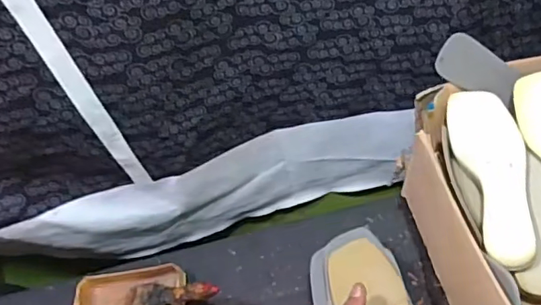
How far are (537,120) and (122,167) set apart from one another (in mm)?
613

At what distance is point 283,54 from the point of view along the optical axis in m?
0.772

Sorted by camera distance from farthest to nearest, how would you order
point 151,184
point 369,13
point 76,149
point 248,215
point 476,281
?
point 248,215 → point 151,184 → point 76,149 → point 369,13 → point 476,281

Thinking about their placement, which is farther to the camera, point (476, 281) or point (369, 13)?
point (369, 13)

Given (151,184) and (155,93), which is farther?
(151,184)

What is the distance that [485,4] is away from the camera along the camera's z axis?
723 millimetres

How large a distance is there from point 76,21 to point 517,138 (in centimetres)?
54.0

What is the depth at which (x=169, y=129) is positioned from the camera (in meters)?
0.809

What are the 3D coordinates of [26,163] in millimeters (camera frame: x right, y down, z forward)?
(-361, 16, 843)

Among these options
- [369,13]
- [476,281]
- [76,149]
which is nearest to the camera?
[476,281]

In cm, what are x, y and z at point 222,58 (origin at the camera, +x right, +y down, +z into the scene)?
(-6.5, -13.3, 75.4)

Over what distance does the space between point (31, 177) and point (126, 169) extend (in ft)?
0.461

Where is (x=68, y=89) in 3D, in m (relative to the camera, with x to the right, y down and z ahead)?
(-0.257, -0.081, 0.717)

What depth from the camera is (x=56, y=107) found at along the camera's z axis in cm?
73.4

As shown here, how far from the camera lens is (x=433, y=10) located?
0.718 meters

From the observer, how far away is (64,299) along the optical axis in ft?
2.401

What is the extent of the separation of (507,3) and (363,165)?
0.417 metres

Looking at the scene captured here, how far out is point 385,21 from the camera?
0.732 m

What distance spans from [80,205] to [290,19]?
468 millimetres

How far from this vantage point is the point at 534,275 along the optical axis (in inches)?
19.24

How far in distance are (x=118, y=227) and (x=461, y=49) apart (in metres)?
0.650

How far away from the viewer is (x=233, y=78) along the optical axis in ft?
2.585
